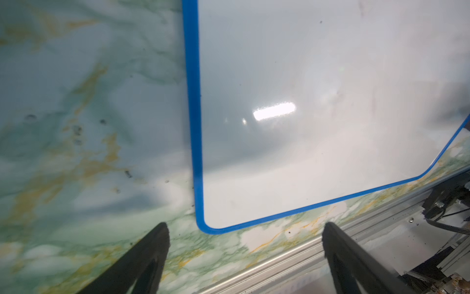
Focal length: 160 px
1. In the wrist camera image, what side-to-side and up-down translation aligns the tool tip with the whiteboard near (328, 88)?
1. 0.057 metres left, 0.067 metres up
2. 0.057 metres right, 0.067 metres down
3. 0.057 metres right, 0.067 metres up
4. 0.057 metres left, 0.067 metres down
3.
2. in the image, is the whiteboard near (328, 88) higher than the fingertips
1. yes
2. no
1.
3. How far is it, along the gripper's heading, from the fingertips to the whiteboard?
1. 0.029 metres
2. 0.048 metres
2.
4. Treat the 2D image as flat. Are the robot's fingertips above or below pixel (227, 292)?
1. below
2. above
2.
